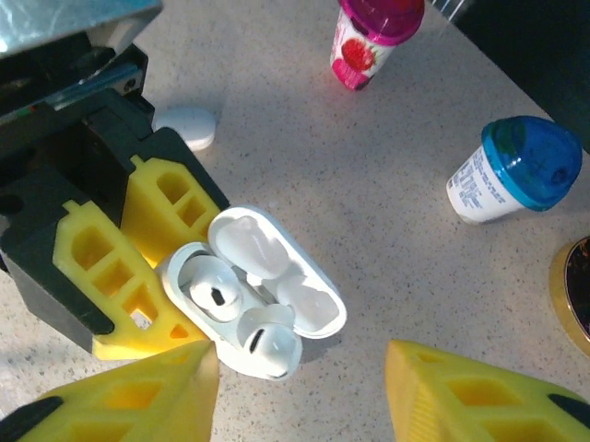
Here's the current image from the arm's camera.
(1) If I drew a straight line from the earbud at [216, 287] to the charging case at [288, 295], how long would it be?
Solution: Roughly 2.7 centimetres.
(2) How much is the width of the earbud at [216, 287]?
Solution: Around 1.6 centimetres across.
(3) the charging case how wide
Solution: The charging case: about 4.1 centimetres.
(4) In terms of depth, which comes first from the camera: the pink-lidded cup or the earbud at [216, 287]?
Solution: The earbud is closer.
(5) Say the depth of the charging case.
Solution: It's 12.6 centimetres away.
